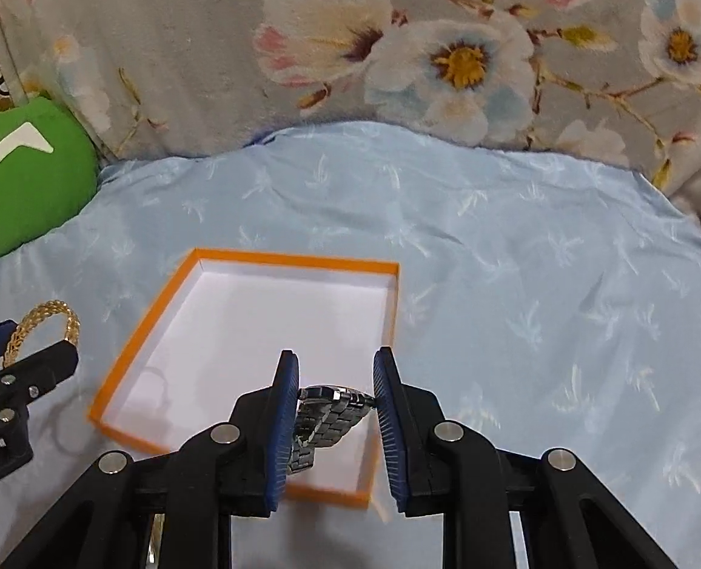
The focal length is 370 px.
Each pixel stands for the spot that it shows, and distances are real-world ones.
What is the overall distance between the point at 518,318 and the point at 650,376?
148 millimetres

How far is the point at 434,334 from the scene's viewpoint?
307 millimetres

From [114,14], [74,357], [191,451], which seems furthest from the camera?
[114,14]

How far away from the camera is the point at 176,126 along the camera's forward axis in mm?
497

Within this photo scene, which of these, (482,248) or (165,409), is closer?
(165,409)

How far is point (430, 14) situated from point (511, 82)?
0.13 m

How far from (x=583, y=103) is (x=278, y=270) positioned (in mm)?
430

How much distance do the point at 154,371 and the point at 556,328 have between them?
13.83 inches

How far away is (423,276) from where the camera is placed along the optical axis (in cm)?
35.8

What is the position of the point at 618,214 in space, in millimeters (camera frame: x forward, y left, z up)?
(377, -337, 83)

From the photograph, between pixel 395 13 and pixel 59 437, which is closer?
pixel 59 437

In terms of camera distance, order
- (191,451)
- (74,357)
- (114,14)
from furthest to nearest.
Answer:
(114,14)
(74,357)
(191,451)

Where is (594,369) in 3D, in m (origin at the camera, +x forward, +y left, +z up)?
(0.258, -0.203, -0.072)

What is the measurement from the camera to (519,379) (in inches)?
10.59

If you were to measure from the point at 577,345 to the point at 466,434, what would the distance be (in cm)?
26.7

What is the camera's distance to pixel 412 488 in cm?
6.4

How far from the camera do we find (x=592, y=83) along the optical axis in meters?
0.35

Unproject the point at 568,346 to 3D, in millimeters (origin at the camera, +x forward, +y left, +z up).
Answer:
(281, -187, -54)

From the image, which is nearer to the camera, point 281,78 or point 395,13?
point 395,13

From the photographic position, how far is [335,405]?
0.380 feet

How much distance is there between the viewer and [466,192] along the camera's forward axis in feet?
1.31

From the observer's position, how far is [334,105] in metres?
0.46

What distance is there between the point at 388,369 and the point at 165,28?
515mm
